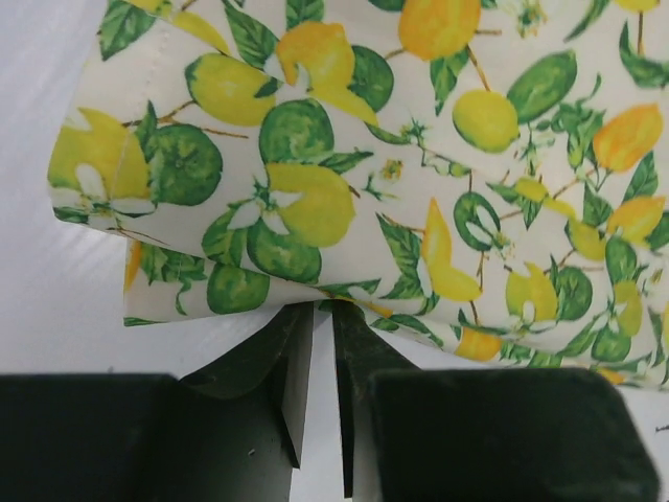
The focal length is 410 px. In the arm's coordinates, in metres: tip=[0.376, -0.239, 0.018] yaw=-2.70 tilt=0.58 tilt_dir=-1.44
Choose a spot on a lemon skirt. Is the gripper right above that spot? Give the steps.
Lemon skirt: pixel (446, 166)
Where the gripper would land: (321, 301)
Error right in the image ≈ 0.047 m
Error up in the image ≈ 0.048 m
Image right, in the arm's axes = (cos(yaw), sin(yaw)) = (cos(-2.70), sin(-2.70)) = (-0.904, -0.427)
Image up, in the arm's axes = (-sin(yaw), cos(yaw)) = (0.427, -0.904)
Move = error right × image right + error up × image up = 0.047 × (-0.904, -0.427) + 0.048 × (0.427, -0.904) = (-0.022, -0.063) m
Target = tip + move = (0.376, -0.239) + (-0.022, -0.063) = (0.354, -0.302) m
Length of the move = √((-0.022)² + (-0.063)²) = 0.067 m
Lined up (within 0.02 m)? 0.067 ≥ 0.02, so no
